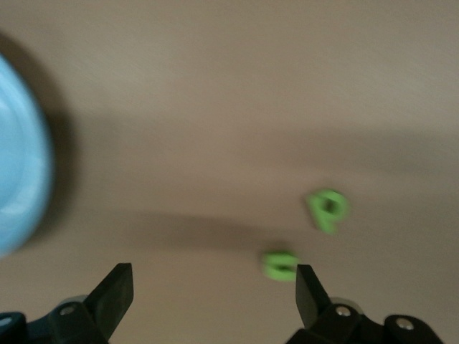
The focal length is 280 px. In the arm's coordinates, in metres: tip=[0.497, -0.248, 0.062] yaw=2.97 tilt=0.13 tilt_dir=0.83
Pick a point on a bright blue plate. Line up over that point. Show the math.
Bright blue plate: at (18, 165)
Where the gripper would land: (225, 233)
Offset right in the image ≈ -0.167 m
Offset up in the image ≈ 0.060 m
Image right, in the arm's axes = (cos(yaw), sin(yaw)) = (cos(2.97), sin(2.97)) = (-0.985, 0.171)
Image up, in the arm's axes = (-sin(yaw), cos(yaw)) = (-0.171, -0.985)
Move = offset right × image right + offset up × image up = -0.167 × (-0.985, 0.171) + 0.060 × (-0.171, -0.985) = (0.154, -0.088) m
New position = tip + move = (0.497, -0.248) + (0.154, -0.088) = (0.651, -0.336) m
Distance to move = √(0.154² + (-0.088)²) = 0.177 m
Lined up to begin with (within 0.02 m)? 0.177 ≥ 0.02, so no
